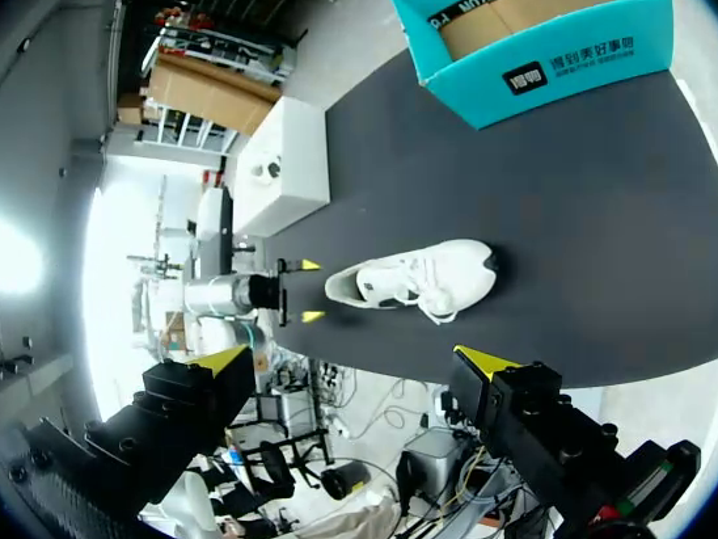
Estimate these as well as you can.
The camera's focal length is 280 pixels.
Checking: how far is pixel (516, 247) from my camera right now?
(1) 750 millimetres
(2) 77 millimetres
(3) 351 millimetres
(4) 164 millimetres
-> 3
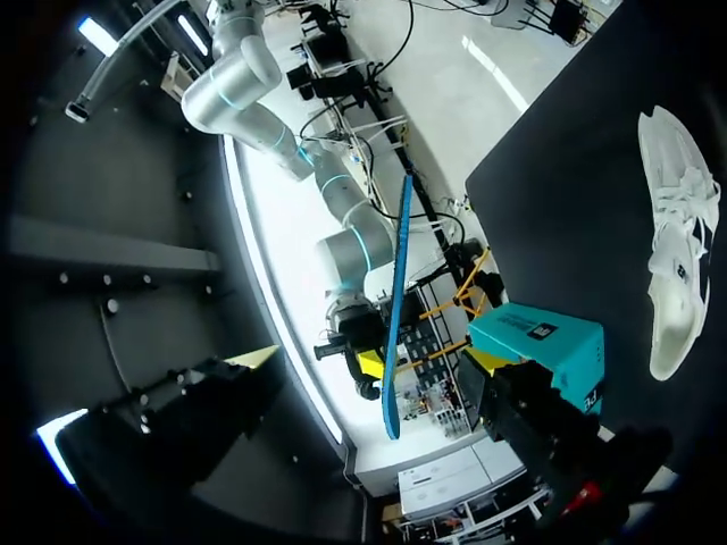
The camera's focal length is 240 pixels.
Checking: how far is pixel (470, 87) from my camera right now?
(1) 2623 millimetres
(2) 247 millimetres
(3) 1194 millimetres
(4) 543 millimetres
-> 3
